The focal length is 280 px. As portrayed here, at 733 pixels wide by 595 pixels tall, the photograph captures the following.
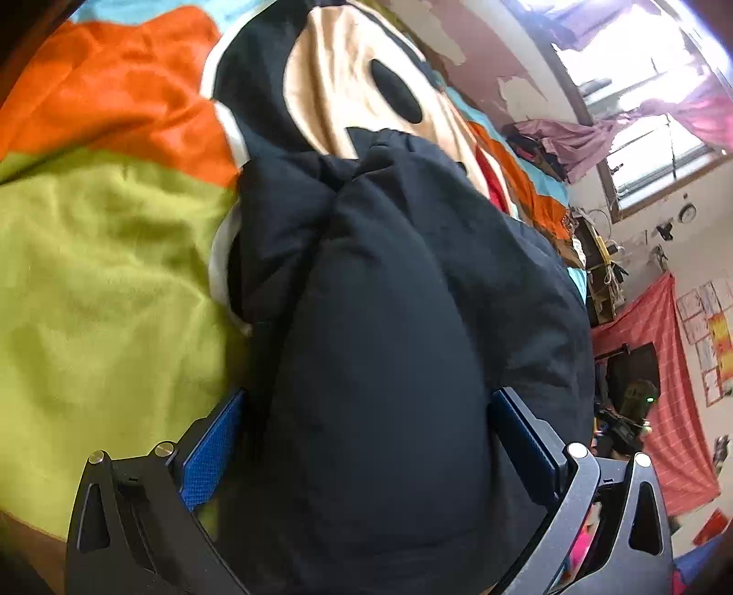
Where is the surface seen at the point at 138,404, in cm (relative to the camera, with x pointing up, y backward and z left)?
(-4.2, -8.6, 10.0)

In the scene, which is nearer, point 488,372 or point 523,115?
point 488,372

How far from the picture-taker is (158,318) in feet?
0.352

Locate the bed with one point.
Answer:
(106,284)

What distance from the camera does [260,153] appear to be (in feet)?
0.590

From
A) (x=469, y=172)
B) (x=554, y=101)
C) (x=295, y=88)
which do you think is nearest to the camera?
(x=295, y=88)

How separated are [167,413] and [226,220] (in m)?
0.117

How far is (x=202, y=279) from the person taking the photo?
0.134 m

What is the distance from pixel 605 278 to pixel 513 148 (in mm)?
910

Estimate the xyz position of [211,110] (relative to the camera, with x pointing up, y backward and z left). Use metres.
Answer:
(0.150, -0.148, 0.118)

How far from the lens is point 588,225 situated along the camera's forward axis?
3.892 feet

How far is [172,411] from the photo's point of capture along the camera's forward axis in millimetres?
97

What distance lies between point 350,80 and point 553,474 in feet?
1.248

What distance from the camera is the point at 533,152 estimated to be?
887 mm

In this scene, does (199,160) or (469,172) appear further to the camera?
(469,172)

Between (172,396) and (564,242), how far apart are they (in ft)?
4.328

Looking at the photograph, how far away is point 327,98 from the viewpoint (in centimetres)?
21.9

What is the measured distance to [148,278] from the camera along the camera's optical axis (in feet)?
0.357
